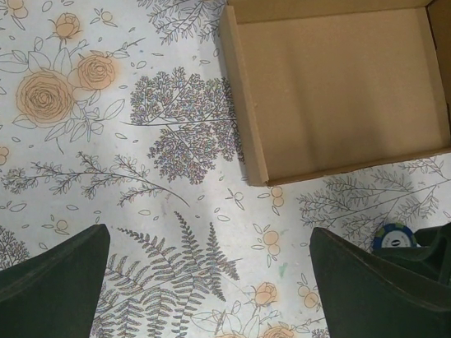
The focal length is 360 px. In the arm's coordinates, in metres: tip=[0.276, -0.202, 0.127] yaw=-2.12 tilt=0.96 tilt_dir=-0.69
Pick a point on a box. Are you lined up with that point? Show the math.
Box: pixel (351, 62)
Where the gripper would land if lowered straight down: (181, 226)
Gap right in the image ≈ 0.143 m
Gap up in the image ≈ 0.139 m
Image right, in the arm's axes = (cos(yaw), sin(yaw)) = (cos(-2.12), sin(-2.12)) = (-0.522, -0.853)
Image up, in the arm's axes = (-sin(yaw), cos(yaw)) = (0.853, -0.522)
Move = gap right × image right + gap up × image up = 0.143 × (-0.522, -0.853) + 0.139 × (0.853, -0.522) = (0.044, -0.195) m
New position = tip + move = (0.276, -0.202) + (0.044, -0.195) = (0.320, -0.397) m
Distance to move = √(0.044² + (-0.195)²) = 0.200 m
Lined up (within 0.02 m)? 0.200 ≥ 0.02, so no
